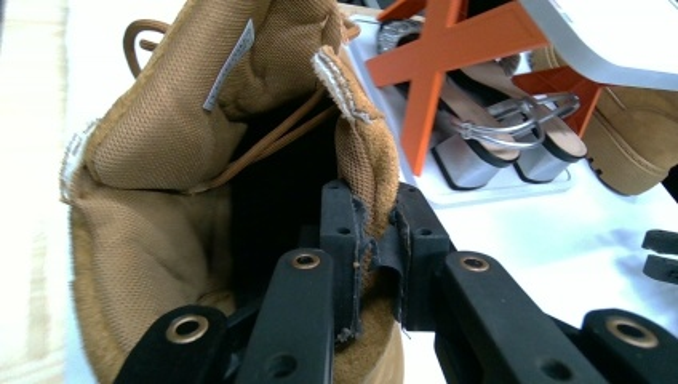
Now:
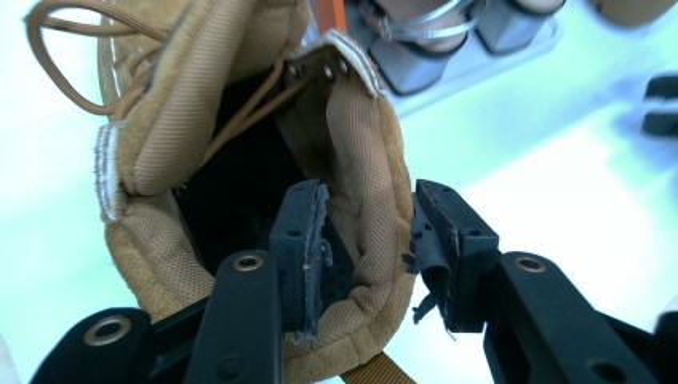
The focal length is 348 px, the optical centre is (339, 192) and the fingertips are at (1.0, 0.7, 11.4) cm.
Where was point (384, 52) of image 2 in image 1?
[449, 148]
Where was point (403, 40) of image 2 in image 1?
[475, 140]
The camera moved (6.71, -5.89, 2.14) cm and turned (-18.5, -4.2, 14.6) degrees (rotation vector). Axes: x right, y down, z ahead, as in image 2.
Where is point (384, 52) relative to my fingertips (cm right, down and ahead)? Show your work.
In image 1: (449, 148)
Lens distortion: small
Without the rotation = (449, 148) rotated by (18.5, 4.2, -14.6) degrees = (460, -13)
Shift in x = 460 - 384 = 76 px
Pixels from centre = 460 - 339 = 121 px
Depth = (focal length * move right - pixels from centre * move ahead) / shift = (348 * 6.71 - 121 * 2.14) / 76 = (2335.08 - 258.94) / 76 = 2076.14 / 76 = 27.3 cm
Right of the camera = (x - centre x) * depth / focal length = (384 - 339) * 27.3 / 348 = 3.5 cm
Down from the camera = (y - centre y) * depth / focal length = (52 - 192) * 27.3 / 348 = -11.0 cm
Offset = (right, down, depth) - fingertips = (3.5, -11.0, 27.3) - (1.0, 0.7, 11.4) = (2.5, -11.7, 15.9) cm
Would the fingertips close on that exact spot? no
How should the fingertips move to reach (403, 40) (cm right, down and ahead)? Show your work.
In image 1: (475, 140)
Lens distortion: small
Without the rotation = (475, 140) rotated by (18.5, 4.2, -14.6) degrees = (489, -32)
Shift in x = 489 - 403 = 86 px
Pixels from centre = 489 - 339 = 150 px
Depth = (focal length * move right - pixels from centre * move ahead) / shift = (348 * 6.71 - 150 * 2.14) / 86 = (2335.08 - 321) / 86 = 2014.08 / 86 = 23.4 cm
Right of the camera = (x - centre x) * depth / focal length = (403 - 339) * 23.4 / 348 = 4.3 cm
Down from the camera = (y - centre y) * depth / focal length = (40 - 192) * 23.4 / 348 = -10.2 cm
Offset = (right, down, depth) - fingertips = (4.3, -10.2, 23.4) - (1.0, 0.7, 11.4) = (3.3, -10.9, 12.0) cm
Would the fingertips close on that exact spot? no
